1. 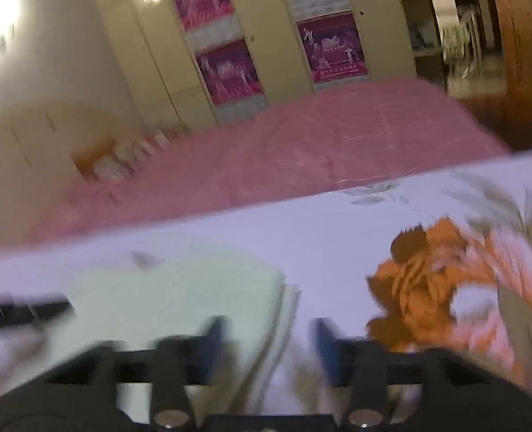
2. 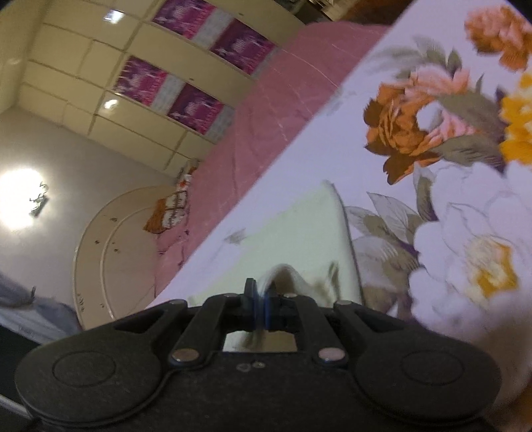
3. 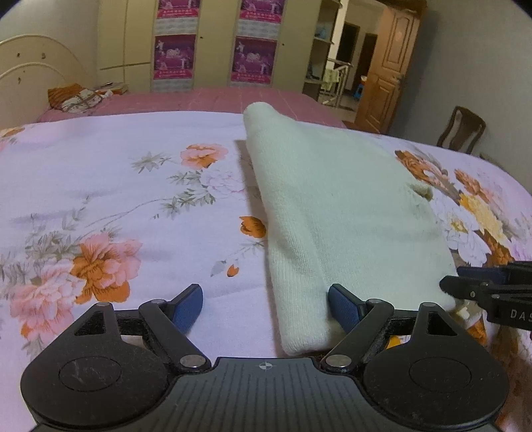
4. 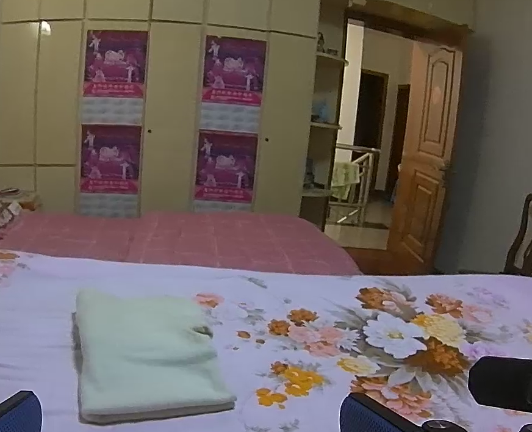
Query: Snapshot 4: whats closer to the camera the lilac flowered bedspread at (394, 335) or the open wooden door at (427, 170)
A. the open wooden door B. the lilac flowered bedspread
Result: B.
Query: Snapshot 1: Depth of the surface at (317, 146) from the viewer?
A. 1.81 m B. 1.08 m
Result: B.
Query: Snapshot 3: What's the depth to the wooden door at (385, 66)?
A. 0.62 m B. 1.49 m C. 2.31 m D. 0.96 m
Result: C.
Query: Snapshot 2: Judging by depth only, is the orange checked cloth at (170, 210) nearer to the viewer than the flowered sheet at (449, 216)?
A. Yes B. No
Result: B.
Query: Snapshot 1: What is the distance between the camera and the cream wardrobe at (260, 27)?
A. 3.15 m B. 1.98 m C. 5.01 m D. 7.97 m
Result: B.
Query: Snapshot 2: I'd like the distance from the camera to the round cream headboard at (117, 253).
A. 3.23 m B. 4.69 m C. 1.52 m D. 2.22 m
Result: C.
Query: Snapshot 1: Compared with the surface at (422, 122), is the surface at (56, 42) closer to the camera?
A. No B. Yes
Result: A.
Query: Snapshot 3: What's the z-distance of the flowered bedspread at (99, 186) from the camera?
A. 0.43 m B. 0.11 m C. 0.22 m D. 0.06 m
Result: C.
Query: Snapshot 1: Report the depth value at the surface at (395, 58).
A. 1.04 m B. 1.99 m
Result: B.
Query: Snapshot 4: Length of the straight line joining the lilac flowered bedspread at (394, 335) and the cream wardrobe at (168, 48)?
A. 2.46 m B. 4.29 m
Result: A.
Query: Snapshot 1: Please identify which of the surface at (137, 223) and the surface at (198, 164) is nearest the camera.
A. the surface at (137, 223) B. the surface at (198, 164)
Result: A.
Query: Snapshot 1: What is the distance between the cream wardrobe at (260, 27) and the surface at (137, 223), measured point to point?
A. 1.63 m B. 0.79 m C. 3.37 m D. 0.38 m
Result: A.
